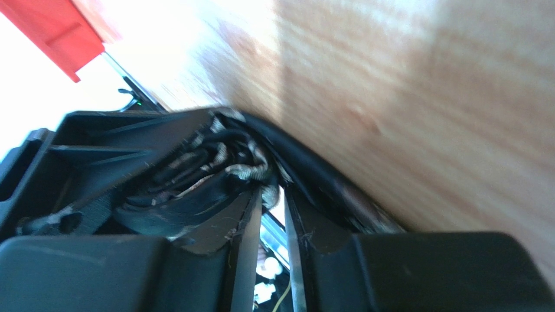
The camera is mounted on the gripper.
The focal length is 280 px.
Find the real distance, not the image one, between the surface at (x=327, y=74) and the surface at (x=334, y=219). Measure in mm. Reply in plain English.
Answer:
Approximately 60 mm.
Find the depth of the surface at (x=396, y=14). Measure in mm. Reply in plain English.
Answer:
43 mm from the camera.
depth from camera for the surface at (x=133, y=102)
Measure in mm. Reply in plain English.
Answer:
About 544 mm.
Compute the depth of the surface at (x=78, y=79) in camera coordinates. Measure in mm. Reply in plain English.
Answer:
457 mm.
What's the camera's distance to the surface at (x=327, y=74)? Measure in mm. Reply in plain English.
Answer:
I'd estimate 68 mm.
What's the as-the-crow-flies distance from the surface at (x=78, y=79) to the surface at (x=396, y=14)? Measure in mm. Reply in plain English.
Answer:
Roughly 547 mm.
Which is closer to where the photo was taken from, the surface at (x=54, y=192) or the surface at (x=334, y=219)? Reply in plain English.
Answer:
The surface at (x=334, y=219) is in front.
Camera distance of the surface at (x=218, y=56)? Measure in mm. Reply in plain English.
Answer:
Somewhere near 114 mm.
